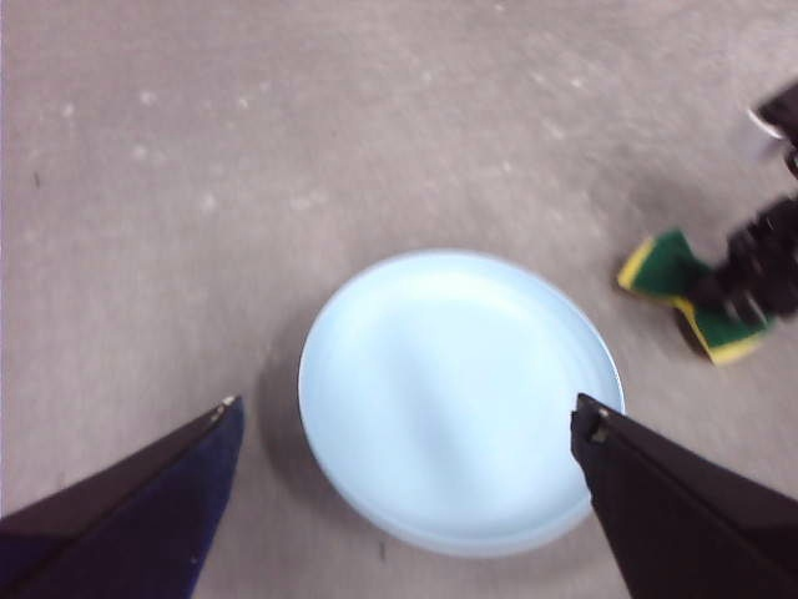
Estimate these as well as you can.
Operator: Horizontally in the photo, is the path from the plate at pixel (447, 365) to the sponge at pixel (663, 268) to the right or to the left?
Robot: right
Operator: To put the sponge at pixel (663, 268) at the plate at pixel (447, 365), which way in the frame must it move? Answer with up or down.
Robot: down
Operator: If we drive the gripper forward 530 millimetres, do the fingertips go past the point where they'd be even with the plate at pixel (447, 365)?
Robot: yep
